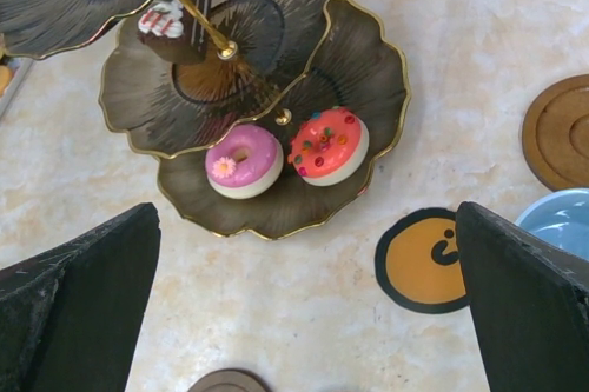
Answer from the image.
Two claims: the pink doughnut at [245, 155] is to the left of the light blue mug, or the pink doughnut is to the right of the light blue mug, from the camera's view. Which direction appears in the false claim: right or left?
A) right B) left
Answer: A
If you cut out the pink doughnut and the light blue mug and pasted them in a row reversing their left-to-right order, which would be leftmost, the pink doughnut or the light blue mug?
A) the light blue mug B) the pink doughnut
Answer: A
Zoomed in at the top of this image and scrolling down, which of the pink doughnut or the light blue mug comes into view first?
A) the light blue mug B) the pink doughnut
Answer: B
